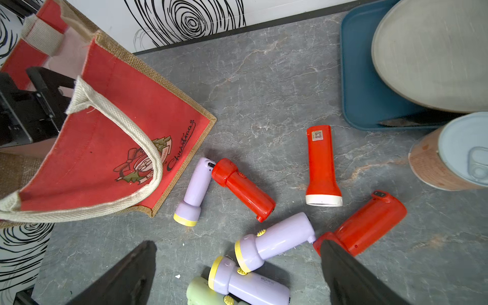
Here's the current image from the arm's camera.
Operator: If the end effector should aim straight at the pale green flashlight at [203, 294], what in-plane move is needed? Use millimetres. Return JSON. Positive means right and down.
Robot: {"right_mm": -59, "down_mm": 227}
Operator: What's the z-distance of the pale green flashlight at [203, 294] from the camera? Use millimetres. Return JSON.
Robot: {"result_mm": 275}
